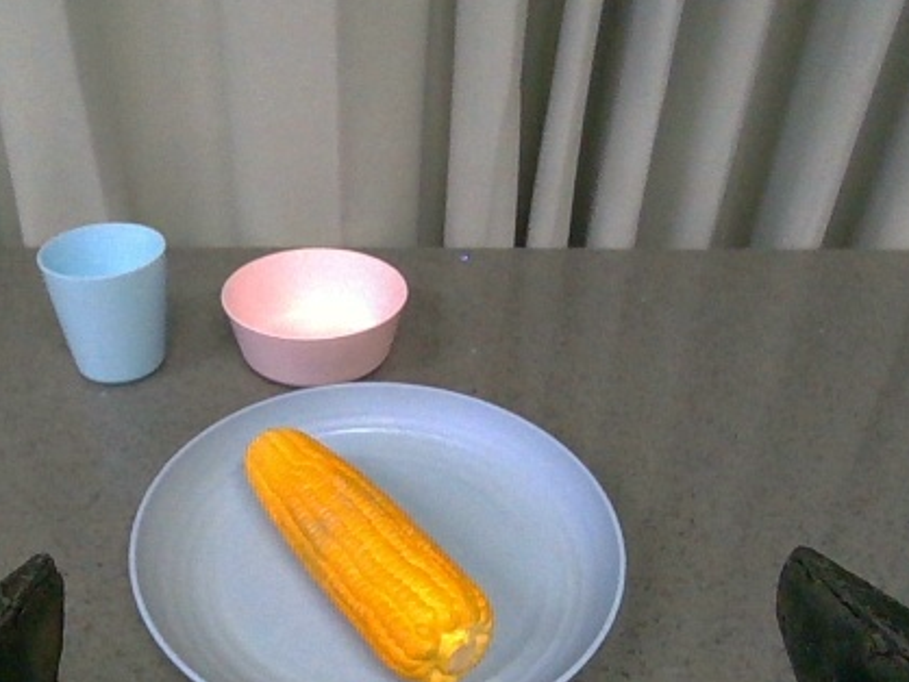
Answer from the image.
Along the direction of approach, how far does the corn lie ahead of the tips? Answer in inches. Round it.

8

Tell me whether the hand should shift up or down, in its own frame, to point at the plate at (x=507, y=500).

down

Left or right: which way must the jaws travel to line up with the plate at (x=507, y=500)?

right

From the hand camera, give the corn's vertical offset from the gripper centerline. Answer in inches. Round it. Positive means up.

-7

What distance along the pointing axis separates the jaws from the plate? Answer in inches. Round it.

11

